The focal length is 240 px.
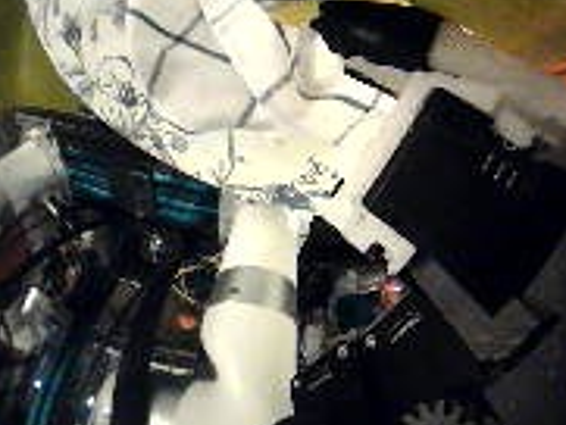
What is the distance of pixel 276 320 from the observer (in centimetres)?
22.8

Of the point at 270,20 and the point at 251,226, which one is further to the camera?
the point at 251,226

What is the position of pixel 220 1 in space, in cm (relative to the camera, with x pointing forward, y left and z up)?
(9.4, 3.6, 11.2)

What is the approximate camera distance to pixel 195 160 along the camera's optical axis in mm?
248

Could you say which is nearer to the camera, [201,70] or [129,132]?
[201,70]

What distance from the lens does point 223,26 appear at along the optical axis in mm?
98

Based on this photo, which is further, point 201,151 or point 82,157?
point 82,157

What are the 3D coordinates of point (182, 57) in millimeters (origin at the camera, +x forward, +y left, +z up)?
(104, 55, 80)

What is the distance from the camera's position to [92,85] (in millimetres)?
194

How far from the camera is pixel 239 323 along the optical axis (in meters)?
0.22

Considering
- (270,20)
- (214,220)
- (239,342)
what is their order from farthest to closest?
(214,220)
(239,342)
(270,20)

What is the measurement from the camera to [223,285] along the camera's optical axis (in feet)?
0.84

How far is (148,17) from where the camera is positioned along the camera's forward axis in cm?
9.3

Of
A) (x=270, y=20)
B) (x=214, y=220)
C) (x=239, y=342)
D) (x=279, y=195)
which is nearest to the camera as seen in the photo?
(x=270, y=20)

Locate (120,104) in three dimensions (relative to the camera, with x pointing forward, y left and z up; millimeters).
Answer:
(208, 178, 109)

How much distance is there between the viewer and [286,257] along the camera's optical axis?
30.0 cm

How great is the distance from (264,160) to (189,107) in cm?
13.3

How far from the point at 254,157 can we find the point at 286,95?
135 millimetres

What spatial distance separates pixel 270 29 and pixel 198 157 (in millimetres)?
178

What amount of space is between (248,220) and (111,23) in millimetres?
283

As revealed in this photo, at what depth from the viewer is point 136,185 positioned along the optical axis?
14.27 inches

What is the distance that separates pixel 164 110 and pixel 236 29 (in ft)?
0.19
